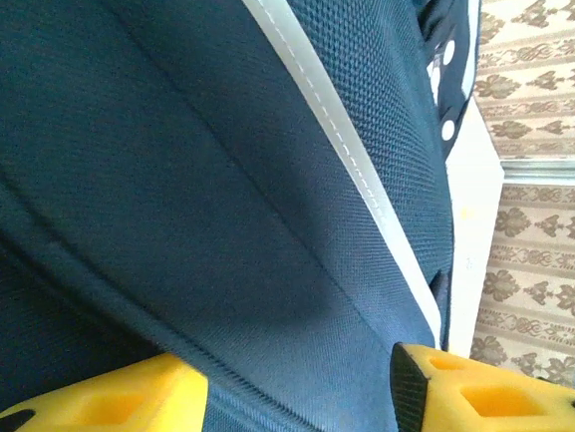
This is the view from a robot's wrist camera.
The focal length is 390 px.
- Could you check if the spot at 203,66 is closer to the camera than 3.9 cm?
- no
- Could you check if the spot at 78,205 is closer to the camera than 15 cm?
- yes
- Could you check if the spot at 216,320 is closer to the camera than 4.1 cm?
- no
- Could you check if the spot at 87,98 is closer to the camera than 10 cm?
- yes
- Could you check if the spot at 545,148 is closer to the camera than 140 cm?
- yes
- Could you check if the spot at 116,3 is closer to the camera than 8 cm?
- yes
